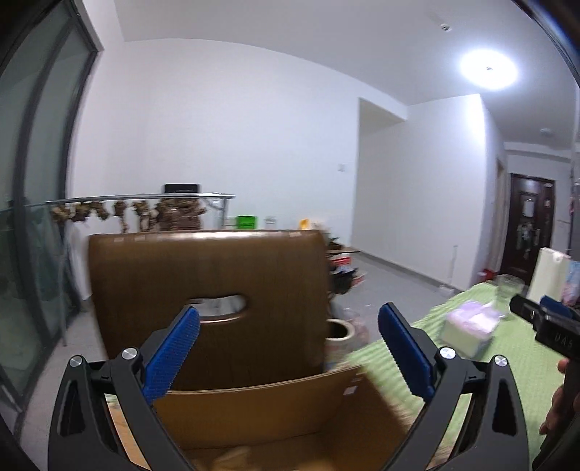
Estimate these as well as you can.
The camera is separated from the spot at (359, 266) by 3.25 m.
distance from the spot at (239, 186) to the open cardboard box at (253, 409) is roughly 2.01 m
Between the open cardboard box at (253, 409) and the spot at (162, 83), the one lying at greater depth is the spot at (162, 83).
Depth-wise, of the spot at (182, 225) and the spot at (465, 298), the nearer is the spot at (465, 298).
Taking depth into account, the spot at (162, 83) and the spot at (359, 266) are 3.44 m apart.
The camera sees the spot at (440, 98) at a depth of 2.11 m.
In the real scene, the spot at (440, 98) and the spot at (282, 238) are separated by 3.53 m, point to point.
The 3D distance between the spot at (465, 298) and the spot at (182, 225) comes to 1.54 m.
